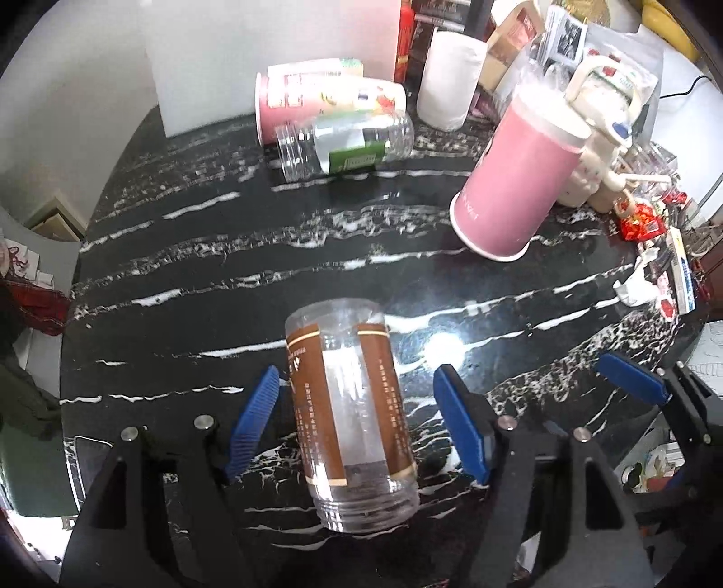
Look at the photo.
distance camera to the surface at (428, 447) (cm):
16.4
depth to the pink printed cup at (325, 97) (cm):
23.6
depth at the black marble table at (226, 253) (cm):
22.3
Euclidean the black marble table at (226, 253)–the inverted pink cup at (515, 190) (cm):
24.0
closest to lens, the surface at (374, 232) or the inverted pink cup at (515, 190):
inverted pink cup at (515, 190)
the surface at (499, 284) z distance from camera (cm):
22.1
